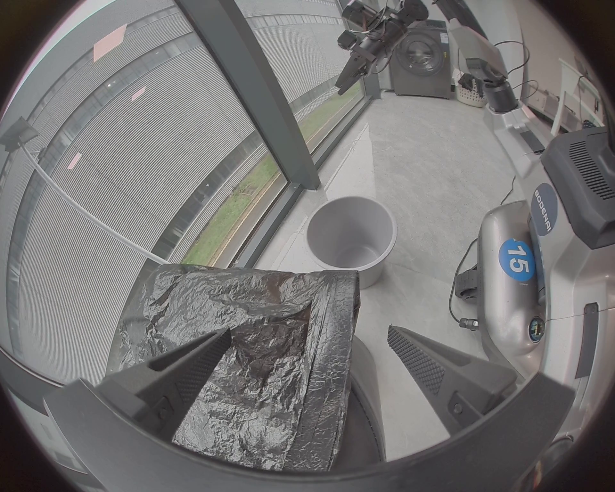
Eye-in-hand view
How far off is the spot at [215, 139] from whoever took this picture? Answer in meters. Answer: 0.490 meters
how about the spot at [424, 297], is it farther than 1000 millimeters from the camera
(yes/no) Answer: No
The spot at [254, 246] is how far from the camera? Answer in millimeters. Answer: 736 millimeters
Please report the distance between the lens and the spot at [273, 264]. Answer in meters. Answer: 0.710 meters
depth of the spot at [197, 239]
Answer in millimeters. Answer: 559 millimeters
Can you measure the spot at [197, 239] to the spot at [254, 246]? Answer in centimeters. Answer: 24.9 centimeters
